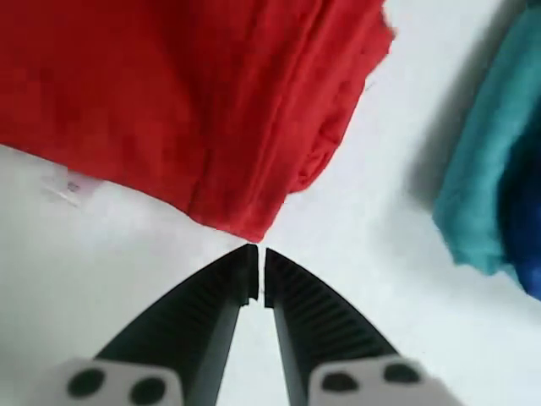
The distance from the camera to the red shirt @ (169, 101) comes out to 13.6 centimetres.
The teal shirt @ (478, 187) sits 13.4 centimetres from the camera.
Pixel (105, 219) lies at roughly 16.0 centimetres from the camera.
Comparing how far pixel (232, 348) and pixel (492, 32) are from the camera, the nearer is pixel (492, 32).
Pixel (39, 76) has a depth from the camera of 13.1 centimetres.
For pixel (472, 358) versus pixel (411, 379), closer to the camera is pixel (411, 379).
